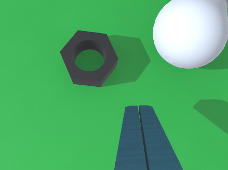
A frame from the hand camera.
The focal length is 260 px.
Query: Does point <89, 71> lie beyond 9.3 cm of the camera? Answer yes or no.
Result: Yes.
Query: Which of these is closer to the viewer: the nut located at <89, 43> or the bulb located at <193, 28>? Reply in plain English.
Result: It looks like the bulb is nearer.
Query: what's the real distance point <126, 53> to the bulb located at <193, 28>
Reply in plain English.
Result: The distance is about 4.4 cm.
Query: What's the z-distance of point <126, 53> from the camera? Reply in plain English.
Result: Depth: 14.6 cm.
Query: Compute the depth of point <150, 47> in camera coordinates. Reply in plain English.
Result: Roughly 14.8 cm.
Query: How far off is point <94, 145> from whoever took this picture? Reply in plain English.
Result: 13.4 cm.
